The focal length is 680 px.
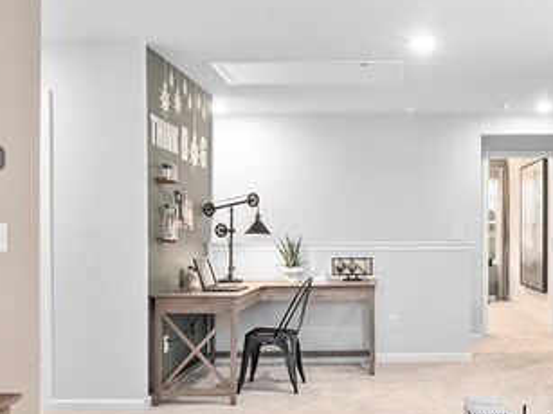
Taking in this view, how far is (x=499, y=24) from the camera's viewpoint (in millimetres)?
4001

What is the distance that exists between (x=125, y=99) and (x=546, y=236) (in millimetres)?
6035

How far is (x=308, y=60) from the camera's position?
507cm

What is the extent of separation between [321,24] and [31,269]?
2131 millimetres

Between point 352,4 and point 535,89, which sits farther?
point 535,89

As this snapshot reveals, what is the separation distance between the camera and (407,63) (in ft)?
16.4

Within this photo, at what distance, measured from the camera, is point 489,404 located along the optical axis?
174cm

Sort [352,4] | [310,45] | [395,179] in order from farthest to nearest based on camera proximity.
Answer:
[395,179] → [310,45] → [352,4]

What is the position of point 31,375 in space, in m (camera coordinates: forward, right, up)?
(3.37, -1.11, -0.78)

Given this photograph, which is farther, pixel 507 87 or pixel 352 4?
pixel 507 87

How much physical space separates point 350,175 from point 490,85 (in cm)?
185

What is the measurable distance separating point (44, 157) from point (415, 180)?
3610 mm

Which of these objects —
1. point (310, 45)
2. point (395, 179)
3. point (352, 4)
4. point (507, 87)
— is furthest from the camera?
point (395, 179)

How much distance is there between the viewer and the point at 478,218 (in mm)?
6878

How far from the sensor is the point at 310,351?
6.29 meters

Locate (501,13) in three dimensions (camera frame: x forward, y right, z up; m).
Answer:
(3.80, 1.29, 1.11)

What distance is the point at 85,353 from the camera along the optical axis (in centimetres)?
473

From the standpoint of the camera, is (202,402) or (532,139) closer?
(202,402)

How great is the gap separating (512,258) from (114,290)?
8.37 m

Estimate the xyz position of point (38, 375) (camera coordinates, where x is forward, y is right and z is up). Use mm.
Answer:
(3422, -1100, -798)

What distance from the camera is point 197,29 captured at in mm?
4416

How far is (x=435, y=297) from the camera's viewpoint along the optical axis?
20.2ft

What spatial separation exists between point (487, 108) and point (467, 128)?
1.06ft
